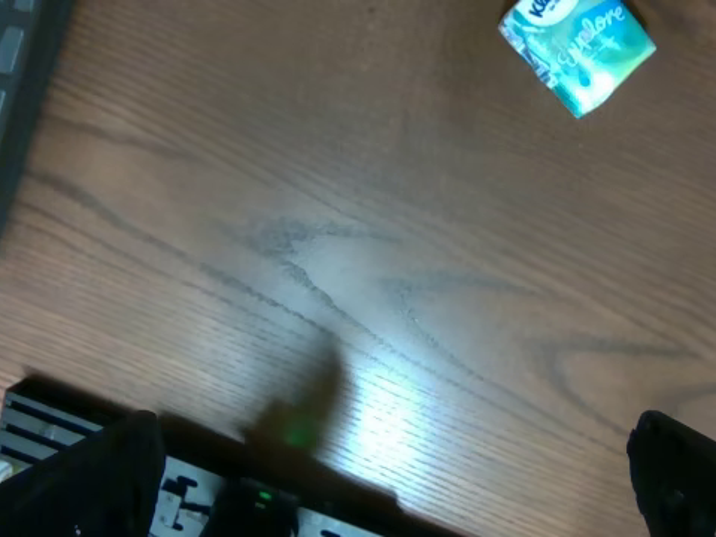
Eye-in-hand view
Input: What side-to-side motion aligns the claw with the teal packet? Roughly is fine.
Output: Roughly 11 centimeters right.
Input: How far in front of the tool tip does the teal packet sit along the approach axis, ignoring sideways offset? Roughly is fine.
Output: 23 centimeters ahead.
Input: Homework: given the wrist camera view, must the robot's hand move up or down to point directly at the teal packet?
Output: Move the hand up.
